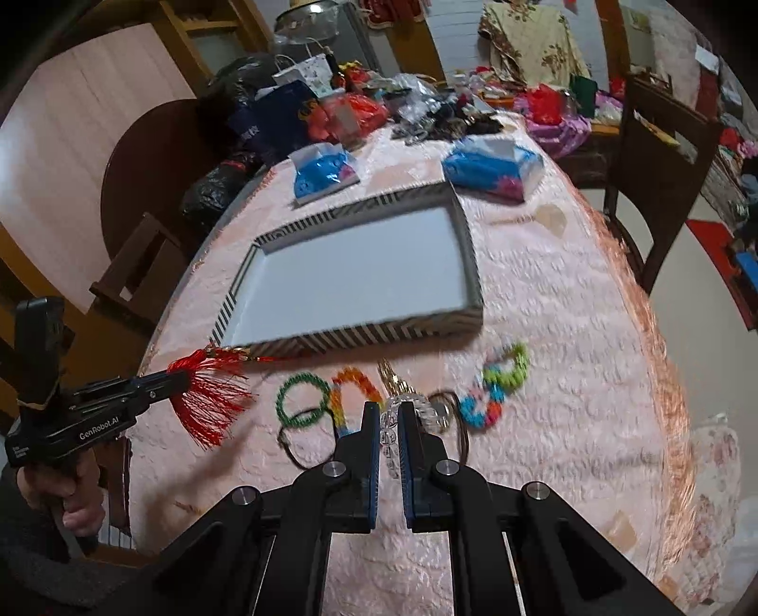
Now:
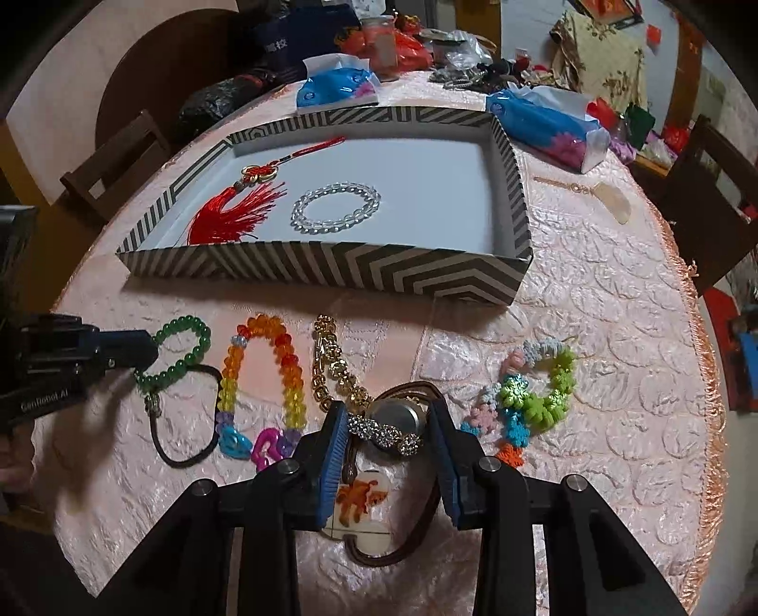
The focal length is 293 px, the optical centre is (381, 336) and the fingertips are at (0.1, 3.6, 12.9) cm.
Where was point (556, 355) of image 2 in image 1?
[513, 347]
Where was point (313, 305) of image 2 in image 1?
[373, 356]
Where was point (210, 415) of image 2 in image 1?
[330, 434]
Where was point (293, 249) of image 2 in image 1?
[347, 332]
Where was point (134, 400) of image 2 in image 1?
[264, 443]
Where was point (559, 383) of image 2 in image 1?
[518, 362]
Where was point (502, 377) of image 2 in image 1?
[484, 369]
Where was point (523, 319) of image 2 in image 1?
[492, 331]
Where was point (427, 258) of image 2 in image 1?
[427, 318]
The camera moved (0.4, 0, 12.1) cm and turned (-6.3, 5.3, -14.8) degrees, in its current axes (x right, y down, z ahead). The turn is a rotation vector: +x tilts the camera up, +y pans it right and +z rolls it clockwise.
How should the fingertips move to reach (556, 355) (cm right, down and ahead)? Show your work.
In image 1: (513, 347)
Lens distortion: too large to triangulate
Depth ≈ 12.5 cm
Right of the camera ≈ 8.6 cm
Down from the camera ≈ 0.9 cm
From the fingertips = (right, down, depth) - fingertips = (8.6, 0.9, 12.5) - (0.1, 3.6, 12.9) = (8.5, -2.7, -0.4) cm
Would the fingertips close on that exact spot? no
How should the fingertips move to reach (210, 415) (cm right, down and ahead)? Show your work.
In image 1: (330, 434)
Lens distortion: too large to triangulate
Depth ≈ 13.5 cm
Right of the camera ≈ -9.3 cm
Down from the camera ≈ 4.3 cm
From the fingertips = (right, down, depth) - fingertips = (-9.3, 4.3, 13.5) - (0.1, 3.6, 12.9) = (-9.4, 0.7, 0.6) cm
Would the fingertips close on that exact spot? no
